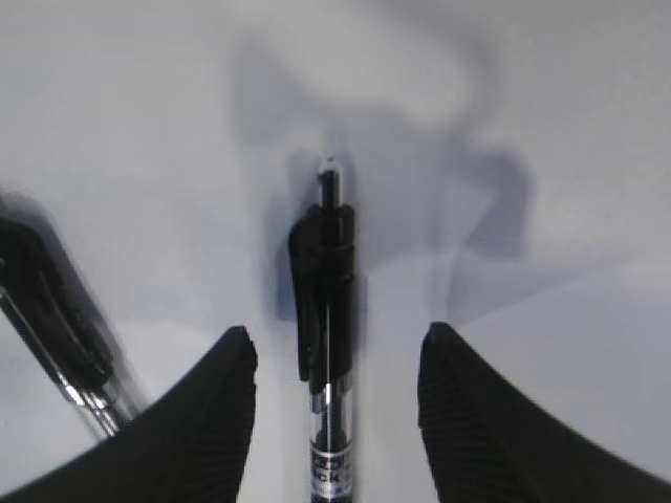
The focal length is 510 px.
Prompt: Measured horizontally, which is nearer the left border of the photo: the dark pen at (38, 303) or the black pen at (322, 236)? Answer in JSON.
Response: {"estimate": "the dark pen"}

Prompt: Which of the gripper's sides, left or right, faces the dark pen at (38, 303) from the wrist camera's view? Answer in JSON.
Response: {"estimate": "left"}

